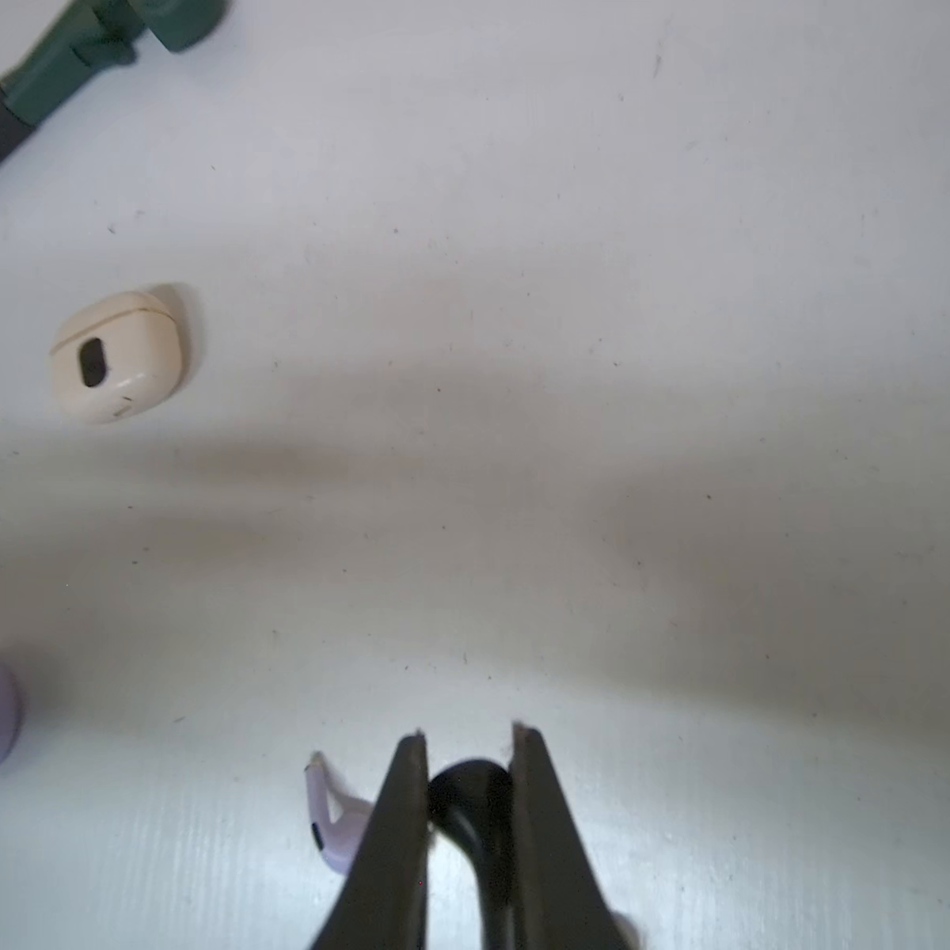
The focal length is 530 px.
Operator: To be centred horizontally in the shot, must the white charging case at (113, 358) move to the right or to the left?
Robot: right
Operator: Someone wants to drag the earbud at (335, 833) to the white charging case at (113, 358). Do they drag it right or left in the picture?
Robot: left
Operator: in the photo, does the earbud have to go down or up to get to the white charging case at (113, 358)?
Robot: up
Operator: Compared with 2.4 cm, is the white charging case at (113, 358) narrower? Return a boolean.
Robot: false
